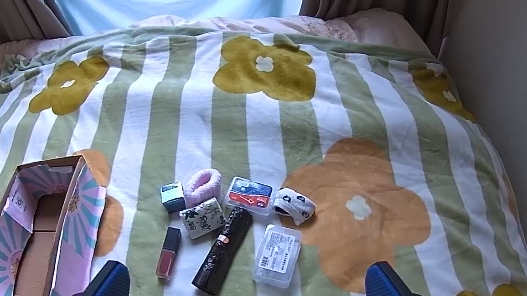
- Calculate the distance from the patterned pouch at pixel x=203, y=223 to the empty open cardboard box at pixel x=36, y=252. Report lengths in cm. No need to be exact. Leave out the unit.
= 33
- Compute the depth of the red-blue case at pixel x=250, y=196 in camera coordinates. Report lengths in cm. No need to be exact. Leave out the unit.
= 46
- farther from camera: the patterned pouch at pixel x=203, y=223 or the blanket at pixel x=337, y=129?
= blanket
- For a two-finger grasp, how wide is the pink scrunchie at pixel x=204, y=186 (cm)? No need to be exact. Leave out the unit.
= 6
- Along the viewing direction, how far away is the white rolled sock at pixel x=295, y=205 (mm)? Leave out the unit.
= 445
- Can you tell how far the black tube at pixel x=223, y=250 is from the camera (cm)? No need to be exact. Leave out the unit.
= 41
